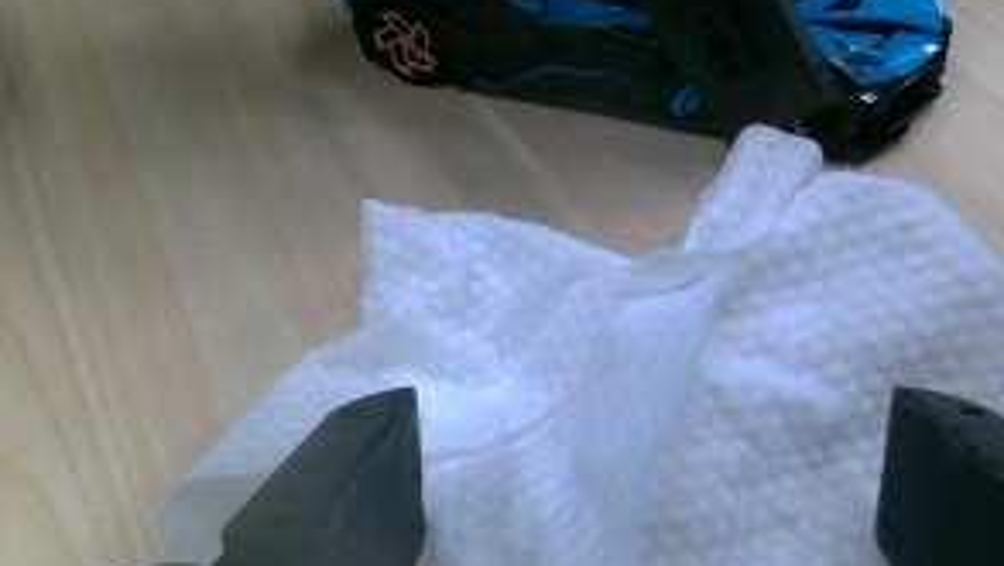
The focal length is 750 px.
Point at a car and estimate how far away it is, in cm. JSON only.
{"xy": [693, 56], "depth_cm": 15.4}
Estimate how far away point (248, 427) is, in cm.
10.8
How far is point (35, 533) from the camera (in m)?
0.126
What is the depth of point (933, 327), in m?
0.100
